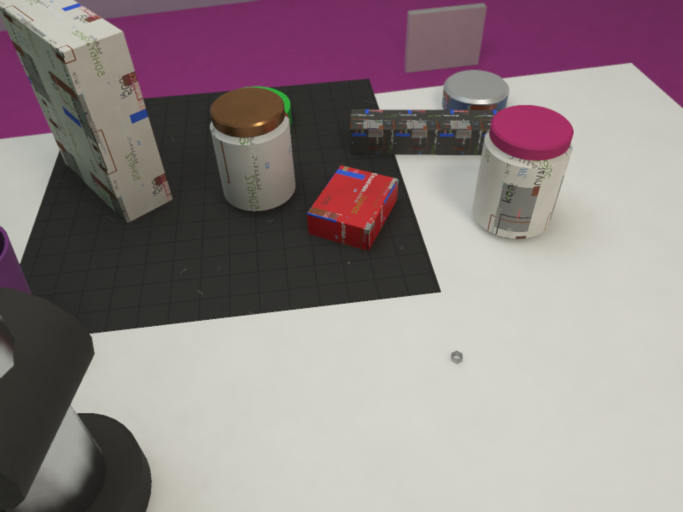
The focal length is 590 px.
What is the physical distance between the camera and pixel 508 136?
544 mm

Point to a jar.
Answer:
(253, 148)

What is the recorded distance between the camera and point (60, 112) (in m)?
0.612

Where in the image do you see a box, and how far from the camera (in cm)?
[353,207], 60.7 cm

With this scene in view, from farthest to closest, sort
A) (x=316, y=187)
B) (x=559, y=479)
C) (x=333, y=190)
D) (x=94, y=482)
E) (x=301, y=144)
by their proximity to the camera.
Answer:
(x=301, y=144) → (x=316, y=187) → (x=333, y=190) → (x=559, y=479) → (x=94, y=482)

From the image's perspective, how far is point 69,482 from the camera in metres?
0.365

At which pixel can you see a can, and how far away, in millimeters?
(475, 91), 757 millimeters

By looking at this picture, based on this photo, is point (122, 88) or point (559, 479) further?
point (122, 88)

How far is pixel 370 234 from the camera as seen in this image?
0.592 metres

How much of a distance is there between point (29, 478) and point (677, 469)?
17.17 inches

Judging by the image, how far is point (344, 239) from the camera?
0.607 metres

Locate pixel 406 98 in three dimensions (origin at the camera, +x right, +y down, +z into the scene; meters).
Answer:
(0.091, -0.219, 0.815)

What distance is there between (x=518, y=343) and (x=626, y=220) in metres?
0.218

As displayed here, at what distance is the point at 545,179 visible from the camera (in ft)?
1.814

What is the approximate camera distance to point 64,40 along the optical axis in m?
0.518

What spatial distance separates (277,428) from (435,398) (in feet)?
0.433

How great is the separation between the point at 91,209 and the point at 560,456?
1.767ft

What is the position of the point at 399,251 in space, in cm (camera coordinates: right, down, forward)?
(5.9, -0.5, 60.5)

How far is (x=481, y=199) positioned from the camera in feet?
1.981

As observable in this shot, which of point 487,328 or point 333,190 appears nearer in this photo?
point 487,328
